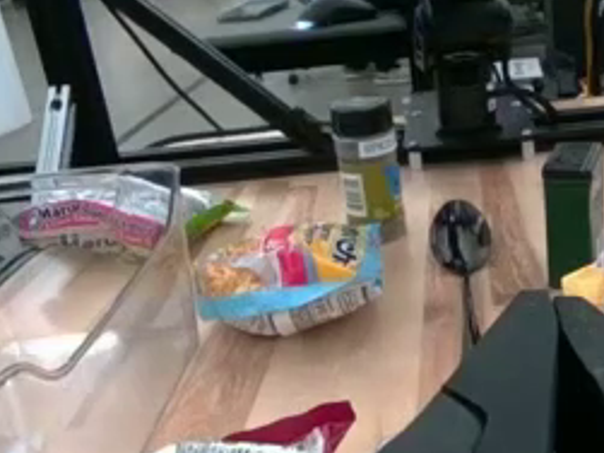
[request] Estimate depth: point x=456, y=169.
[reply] Roughly 28.3 inches.
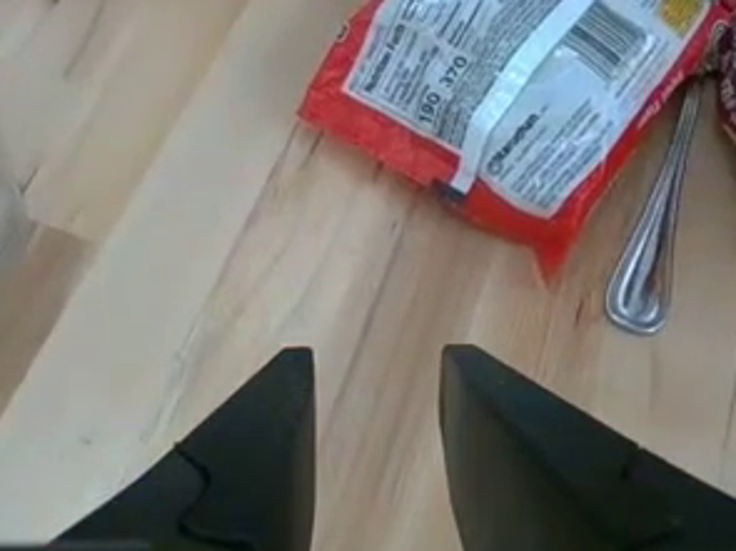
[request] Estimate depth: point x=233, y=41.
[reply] Roughly 13.1 inches.
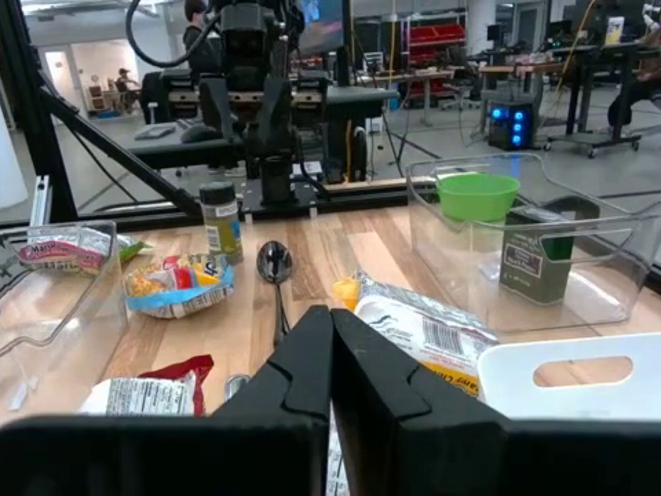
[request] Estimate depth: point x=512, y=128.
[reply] Roughly 186.2 inches.
